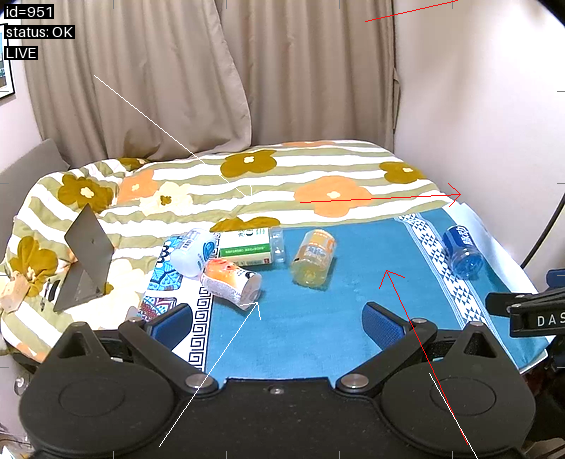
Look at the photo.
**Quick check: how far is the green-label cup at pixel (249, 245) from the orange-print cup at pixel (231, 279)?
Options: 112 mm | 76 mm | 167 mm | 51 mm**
76 mm

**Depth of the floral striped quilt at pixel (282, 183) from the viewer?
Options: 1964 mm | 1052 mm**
1052 mm

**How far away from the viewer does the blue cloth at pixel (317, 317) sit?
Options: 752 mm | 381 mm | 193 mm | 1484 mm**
381 mm

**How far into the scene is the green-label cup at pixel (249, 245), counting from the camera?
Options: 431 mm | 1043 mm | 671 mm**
431 mm

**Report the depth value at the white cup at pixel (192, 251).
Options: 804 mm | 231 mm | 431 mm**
431 mm

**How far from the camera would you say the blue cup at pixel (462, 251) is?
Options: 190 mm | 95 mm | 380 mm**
380 mm

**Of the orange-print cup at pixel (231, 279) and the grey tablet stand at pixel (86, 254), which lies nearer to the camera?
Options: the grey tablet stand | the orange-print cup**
the orange-print cup

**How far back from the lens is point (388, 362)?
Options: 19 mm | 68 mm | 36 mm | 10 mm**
68 mm

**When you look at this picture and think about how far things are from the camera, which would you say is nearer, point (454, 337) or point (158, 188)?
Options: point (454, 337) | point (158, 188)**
point (454, 337)

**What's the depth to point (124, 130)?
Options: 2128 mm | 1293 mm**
1293 mm

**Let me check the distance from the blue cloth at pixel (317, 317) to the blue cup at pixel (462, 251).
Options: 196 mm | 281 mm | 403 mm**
281 mm

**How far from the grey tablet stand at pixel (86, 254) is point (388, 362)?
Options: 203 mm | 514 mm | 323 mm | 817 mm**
817 mm

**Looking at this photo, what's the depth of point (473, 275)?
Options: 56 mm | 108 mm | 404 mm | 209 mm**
404 mm

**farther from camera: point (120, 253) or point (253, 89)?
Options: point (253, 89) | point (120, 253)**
point (253, 89)

